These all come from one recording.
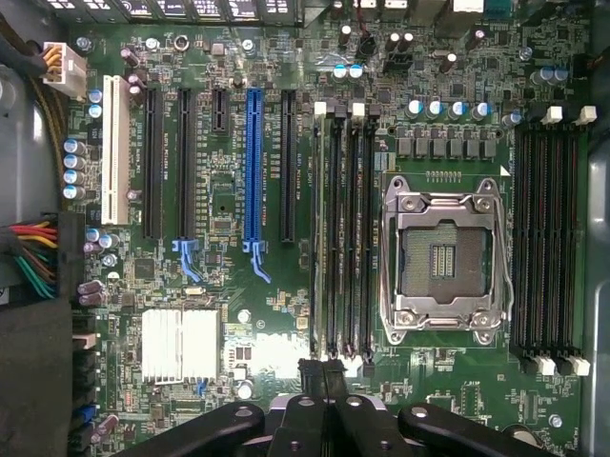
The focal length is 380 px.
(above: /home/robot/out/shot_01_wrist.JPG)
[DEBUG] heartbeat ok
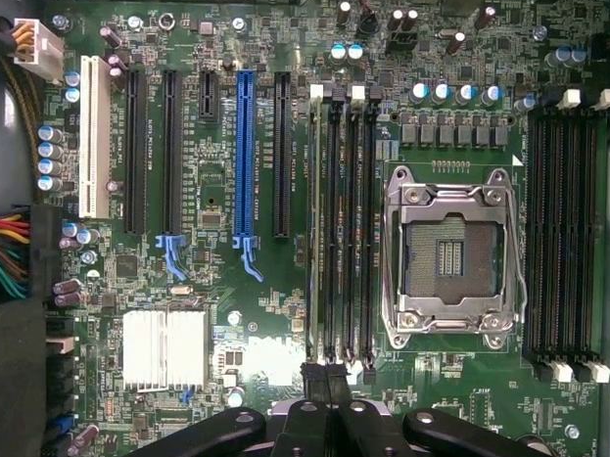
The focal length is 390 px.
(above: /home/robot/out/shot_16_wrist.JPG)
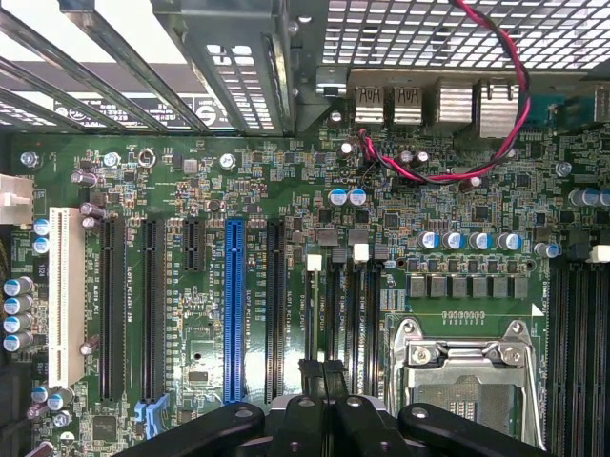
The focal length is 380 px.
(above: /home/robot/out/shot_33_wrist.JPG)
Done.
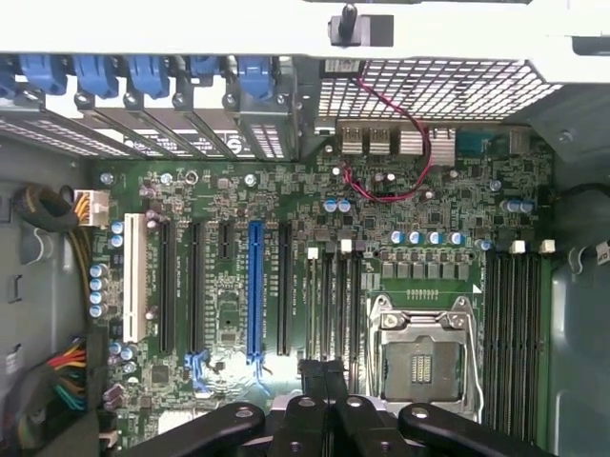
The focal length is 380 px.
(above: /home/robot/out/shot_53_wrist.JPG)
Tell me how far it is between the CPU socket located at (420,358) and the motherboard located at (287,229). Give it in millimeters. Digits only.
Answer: 129
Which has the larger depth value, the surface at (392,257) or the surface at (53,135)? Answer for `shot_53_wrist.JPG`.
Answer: surface at (392,257)
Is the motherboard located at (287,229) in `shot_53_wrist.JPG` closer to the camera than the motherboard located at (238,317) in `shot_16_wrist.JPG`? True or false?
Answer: False.
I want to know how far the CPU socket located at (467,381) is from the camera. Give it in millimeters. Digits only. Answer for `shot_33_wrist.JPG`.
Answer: 189
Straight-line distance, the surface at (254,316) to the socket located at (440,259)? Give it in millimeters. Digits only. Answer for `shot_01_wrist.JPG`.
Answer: 119
